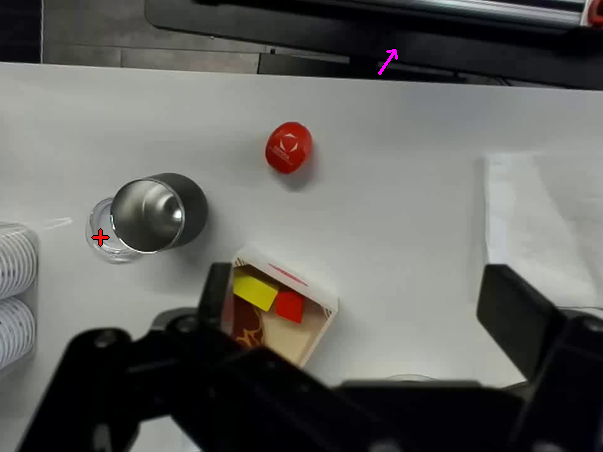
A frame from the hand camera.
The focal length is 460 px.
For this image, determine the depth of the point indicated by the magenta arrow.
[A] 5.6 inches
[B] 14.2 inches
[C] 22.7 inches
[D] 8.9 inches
C
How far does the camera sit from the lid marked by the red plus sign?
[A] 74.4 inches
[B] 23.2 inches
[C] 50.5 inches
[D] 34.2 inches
B
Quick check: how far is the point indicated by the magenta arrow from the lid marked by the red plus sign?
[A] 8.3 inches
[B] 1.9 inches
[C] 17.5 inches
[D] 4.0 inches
C
